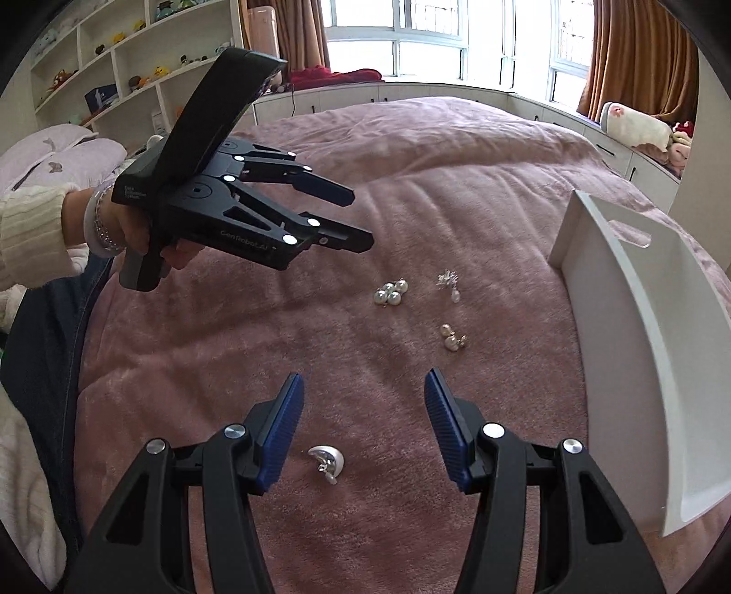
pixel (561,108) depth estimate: 1260 millimeters.
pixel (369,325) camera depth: 236 millimeters.
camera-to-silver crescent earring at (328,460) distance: 171 millimeters.
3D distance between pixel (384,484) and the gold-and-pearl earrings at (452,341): 120 millimeters.
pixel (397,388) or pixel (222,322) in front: Pixel (397,388).
